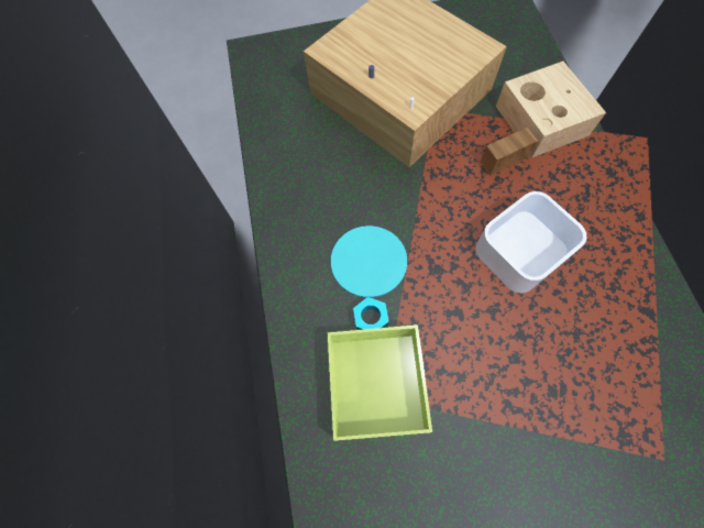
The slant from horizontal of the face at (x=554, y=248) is 0 deg.
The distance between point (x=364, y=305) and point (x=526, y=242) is 22.8 cm.
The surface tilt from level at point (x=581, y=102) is 0 deg.
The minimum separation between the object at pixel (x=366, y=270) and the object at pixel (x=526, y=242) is 9.0 cm.
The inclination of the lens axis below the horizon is 68 deg.
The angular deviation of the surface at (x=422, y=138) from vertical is 0 deg.
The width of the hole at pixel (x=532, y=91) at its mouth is 3.4 cm.
